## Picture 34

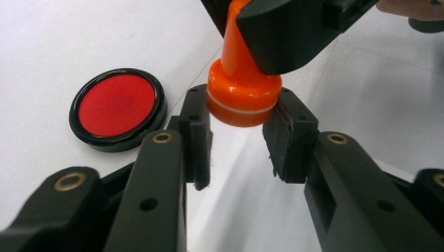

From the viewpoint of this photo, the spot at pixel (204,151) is 7.7 cm away.
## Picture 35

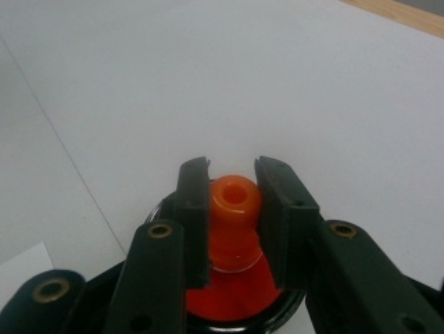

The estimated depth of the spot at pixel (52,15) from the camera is 28.1 cm.
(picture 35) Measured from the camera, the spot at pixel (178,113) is 19.3 cm away.
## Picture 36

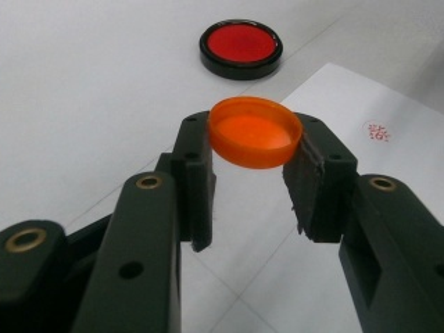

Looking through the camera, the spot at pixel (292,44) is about 27.1 cm away.
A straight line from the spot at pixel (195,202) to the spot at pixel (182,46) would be 22.0 cm long.
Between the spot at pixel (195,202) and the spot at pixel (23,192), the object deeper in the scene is the spot at pixel (23,192).
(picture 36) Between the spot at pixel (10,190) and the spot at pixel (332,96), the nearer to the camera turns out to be the spot at pixel (10,190).
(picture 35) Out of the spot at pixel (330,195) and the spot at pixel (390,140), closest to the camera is the spot at pixel (330,195).
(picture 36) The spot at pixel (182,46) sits 26.4 cm from the camera.
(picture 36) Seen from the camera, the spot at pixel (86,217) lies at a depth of 16.8 cm.
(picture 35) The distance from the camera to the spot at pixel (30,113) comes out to 19.0 cm.
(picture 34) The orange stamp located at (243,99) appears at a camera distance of 7.7 cm.
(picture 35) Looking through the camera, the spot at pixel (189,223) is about 7.5 cm away.
